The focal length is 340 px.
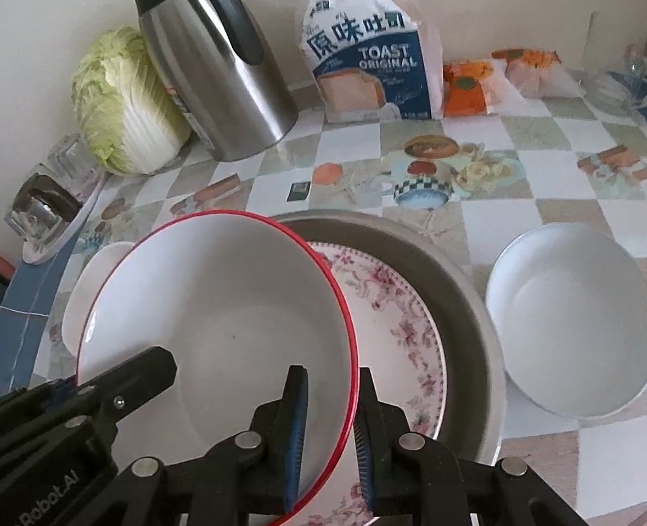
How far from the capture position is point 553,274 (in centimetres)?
17.6

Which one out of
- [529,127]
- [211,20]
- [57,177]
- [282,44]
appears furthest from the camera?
[57,177]

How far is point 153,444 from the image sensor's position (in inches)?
4.70

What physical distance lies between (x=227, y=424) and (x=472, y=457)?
0.113 metres

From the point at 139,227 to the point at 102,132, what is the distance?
0.136 meters

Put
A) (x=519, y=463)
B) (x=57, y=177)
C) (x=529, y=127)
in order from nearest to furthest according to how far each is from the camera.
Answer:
(x=519, y=463) → (x=529, y=127) → (x=57, y=177)

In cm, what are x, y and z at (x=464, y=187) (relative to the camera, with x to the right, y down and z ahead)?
(12.1, -6.6, 26.8)

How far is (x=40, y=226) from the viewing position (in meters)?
0.426

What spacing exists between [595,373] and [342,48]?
0.330 metres

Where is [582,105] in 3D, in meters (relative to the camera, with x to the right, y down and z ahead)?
(0.310, -0.197, 0.284)

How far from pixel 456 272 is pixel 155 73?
0.401m

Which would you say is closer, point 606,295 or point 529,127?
point 606,295

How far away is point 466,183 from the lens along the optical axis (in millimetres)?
269

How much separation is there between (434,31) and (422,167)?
0.477 ft

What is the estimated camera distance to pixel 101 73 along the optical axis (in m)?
0.280

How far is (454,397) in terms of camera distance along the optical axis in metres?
0.139

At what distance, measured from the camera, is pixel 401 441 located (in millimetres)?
74

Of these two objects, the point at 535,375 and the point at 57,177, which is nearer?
the point at 535,375

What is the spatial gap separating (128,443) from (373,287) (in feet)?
0.509

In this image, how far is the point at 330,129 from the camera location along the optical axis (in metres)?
0.364

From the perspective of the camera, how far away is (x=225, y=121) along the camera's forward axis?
1.134ft

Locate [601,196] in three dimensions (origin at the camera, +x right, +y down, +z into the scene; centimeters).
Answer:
(24.7, -6.5, 22.1)

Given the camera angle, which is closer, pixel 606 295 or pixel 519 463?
pixel 519 463
